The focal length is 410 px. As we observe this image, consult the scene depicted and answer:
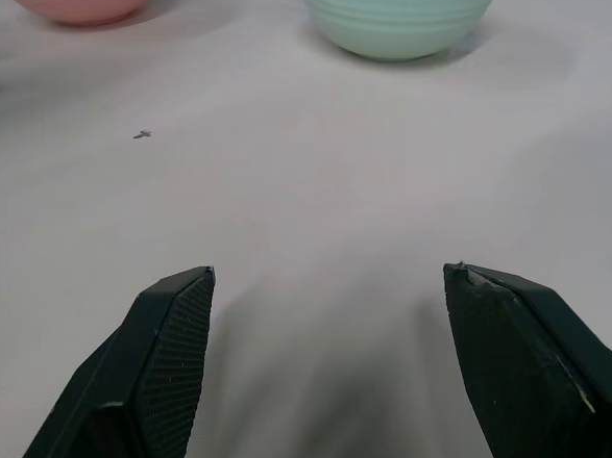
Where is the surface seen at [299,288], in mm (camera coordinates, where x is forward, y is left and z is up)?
(129, 2, -19)

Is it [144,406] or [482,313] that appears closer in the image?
[144,406]

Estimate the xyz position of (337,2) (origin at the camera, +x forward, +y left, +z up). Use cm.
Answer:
(21.8, -1.6, 12.0)

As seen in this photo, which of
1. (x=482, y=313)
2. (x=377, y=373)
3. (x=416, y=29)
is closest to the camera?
(x=482, y=313)

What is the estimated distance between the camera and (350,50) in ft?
0.81

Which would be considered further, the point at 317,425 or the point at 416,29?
the point at 416,29

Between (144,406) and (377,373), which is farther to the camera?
(377,373)

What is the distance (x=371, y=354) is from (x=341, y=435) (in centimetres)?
2.3

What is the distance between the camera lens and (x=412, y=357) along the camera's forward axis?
0.12 m

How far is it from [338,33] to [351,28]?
0.038 feet

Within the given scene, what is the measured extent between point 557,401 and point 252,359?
76 mm

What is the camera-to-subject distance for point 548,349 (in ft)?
0.21

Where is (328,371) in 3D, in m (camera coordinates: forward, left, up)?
(0.113, -0.006, -0.039)

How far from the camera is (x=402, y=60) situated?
0.25 m

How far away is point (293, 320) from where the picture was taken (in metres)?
0.12

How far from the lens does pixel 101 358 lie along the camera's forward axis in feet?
0.20

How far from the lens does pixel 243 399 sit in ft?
0.35

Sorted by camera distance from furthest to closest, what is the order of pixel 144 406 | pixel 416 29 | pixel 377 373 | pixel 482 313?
pixel 416 29, pixel 377 373, pixel 482 313, pixel 144 406

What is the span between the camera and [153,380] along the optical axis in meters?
0.06

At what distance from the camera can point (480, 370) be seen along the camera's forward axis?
0.08m

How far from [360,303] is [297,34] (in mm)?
223
